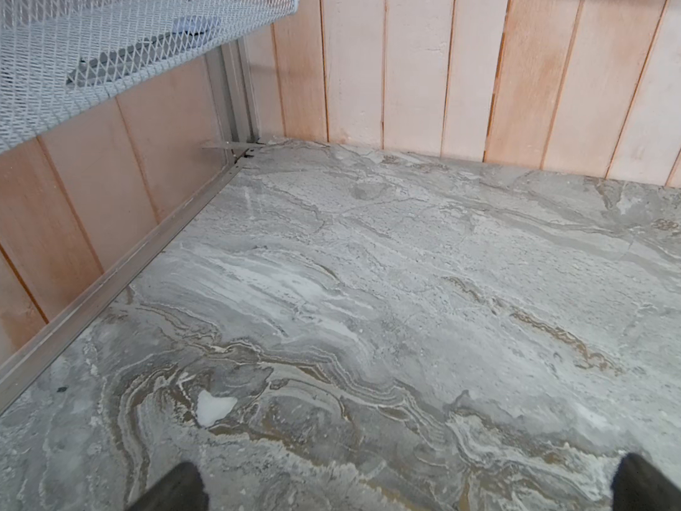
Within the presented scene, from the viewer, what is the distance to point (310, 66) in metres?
0.47

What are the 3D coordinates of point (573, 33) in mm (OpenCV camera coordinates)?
(225, -201, 367)

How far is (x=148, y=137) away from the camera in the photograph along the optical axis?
0.41m

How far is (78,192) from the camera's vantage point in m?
0.36

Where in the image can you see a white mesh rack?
[16, 19]

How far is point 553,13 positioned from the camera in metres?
0.36

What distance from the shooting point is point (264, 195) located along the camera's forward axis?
39.3cm

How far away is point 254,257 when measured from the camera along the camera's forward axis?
0.33 metres

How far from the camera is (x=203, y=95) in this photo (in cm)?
47.1

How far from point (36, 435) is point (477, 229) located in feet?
0.98

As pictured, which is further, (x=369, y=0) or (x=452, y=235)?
(x=369, y=0)

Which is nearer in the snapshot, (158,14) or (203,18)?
(158,14)

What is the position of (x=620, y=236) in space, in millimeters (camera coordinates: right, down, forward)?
(238, -15, 320)

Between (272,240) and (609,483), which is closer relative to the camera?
(609,483)

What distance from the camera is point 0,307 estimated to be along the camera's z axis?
32.2cm

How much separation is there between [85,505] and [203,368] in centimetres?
7.3

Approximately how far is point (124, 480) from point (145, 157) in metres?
0.28

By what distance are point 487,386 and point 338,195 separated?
216 mm
